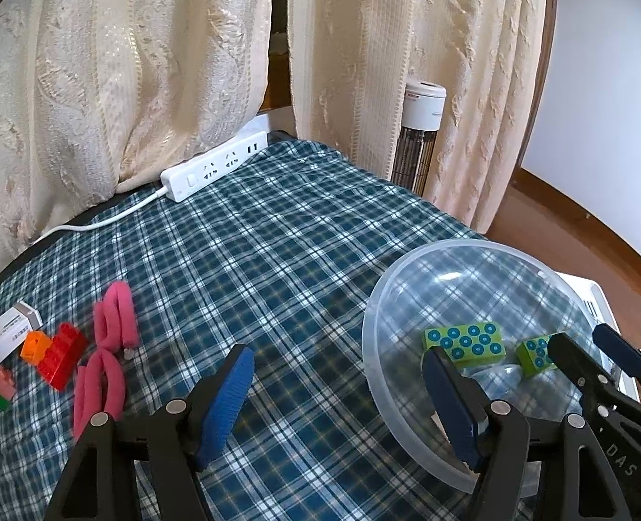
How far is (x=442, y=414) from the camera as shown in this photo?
8.2cm

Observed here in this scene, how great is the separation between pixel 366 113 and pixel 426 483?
54.5 centimetres

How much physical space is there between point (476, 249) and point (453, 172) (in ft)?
2.929

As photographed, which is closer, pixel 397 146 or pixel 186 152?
pixel 186 152

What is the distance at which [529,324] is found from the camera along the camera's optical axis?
8.44 inches

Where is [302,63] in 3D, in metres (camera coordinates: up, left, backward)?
(0.361, 0.038, -0.436)

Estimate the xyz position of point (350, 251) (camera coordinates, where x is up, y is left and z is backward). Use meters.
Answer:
(0.009, -0.029, -0.284)

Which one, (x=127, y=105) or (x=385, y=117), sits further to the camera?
(x=385, y=117)

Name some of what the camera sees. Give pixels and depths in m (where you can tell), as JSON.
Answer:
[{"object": "white power strip", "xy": [214, 171], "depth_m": 0.390}, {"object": "small white box", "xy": [7, 334]}, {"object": "red brick", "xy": [59, 353]}, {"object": "clear plastic bowl", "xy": [382, 292]}, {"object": "orange brick", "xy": [34, 343]}, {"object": "desk", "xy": [288, 259], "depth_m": 0.275}]

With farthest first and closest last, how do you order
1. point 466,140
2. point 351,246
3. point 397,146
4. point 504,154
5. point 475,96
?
point 504,154 > point 466,140 > point 475,96 > point 397,146 > point 351,246

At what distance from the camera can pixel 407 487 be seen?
0.434 ft

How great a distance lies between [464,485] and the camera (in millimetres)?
104

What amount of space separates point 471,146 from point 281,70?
0.830 meters

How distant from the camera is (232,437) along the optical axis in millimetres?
159

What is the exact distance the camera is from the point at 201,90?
0.294 m

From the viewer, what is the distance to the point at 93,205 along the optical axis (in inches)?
13.70

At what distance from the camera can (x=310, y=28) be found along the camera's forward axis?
15.76 inches

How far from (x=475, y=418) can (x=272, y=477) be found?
140mm
